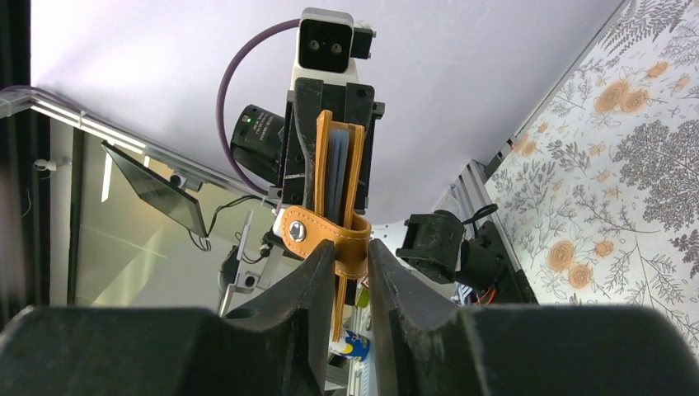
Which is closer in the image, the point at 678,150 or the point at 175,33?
the point at 678,150

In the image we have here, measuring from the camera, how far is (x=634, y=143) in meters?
0.40

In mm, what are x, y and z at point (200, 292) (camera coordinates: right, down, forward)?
(-1102, 654, 2568)

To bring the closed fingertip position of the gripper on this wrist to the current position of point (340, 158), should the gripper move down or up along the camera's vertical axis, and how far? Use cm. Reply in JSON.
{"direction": "up", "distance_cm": 3.7}

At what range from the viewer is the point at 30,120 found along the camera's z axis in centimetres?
235.4

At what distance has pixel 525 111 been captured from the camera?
695 millimetres

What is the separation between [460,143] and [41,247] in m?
3.59

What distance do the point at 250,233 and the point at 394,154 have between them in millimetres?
401

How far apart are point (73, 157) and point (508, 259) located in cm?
309.0

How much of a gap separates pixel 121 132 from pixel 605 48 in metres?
0.92

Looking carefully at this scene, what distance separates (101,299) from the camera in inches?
139.04

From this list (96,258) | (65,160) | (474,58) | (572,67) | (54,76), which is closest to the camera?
(572,67)

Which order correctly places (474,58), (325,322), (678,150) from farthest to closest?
(474,58)
(678,150)
(325,322)

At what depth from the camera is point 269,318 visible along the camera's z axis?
0.229 ft

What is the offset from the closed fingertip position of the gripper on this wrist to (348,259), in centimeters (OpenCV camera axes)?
(-0.1, 0.6, 0.1)

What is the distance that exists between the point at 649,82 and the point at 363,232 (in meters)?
0.46

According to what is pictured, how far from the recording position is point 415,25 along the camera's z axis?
63.0 centimetres

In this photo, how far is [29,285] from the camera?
294.1 centimetres

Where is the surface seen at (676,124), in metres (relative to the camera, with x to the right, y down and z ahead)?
(0.328, -0.078, 0.358)

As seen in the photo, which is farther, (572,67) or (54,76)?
(54,76)

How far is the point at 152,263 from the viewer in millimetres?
3213

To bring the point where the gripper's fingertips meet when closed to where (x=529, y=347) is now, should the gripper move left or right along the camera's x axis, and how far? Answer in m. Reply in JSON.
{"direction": "right", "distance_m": 0.016}

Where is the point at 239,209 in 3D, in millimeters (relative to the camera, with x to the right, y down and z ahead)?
(-277, 17, 868)

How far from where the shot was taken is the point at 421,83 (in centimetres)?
68.4

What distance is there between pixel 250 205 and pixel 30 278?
128.06 inches

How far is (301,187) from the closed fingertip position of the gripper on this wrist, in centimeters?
12.6

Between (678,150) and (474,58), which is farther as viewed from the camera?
(474,58)
